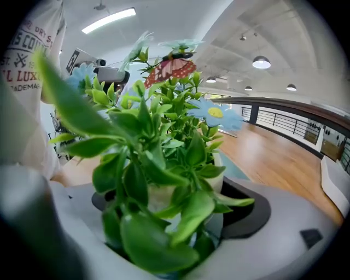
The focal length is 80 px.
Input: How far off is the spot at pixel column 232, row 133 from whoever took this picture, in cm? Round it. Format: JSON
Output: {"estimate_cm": 34}
